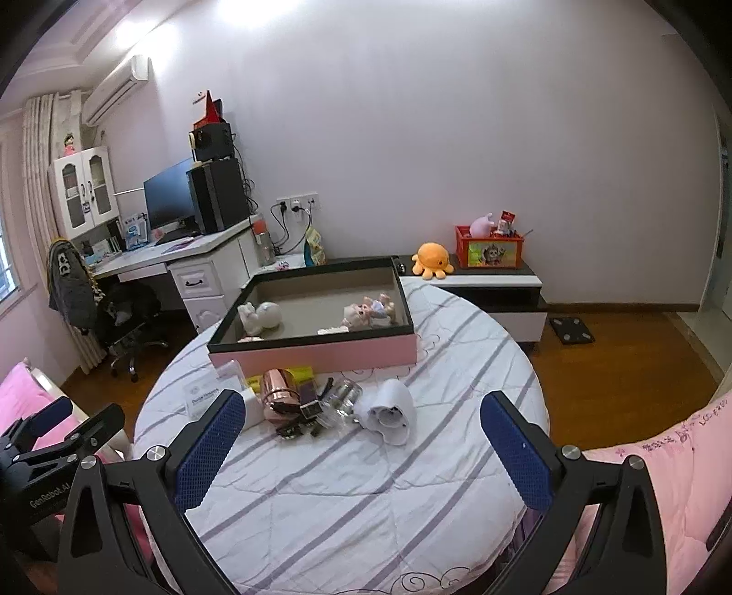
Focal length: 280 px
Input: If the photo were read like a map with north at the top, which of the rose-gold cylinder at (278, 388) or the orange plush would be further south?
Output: the rose-gold cylinder
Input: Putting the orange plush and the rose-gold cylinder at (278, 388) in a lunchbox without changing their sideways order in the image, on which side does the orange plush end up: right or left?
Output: right
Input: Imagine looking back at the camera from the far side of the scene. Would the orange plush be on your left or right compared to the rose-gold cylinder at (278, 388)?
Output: left
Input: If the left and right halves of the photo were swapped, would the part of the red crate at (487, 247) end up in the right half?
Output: no
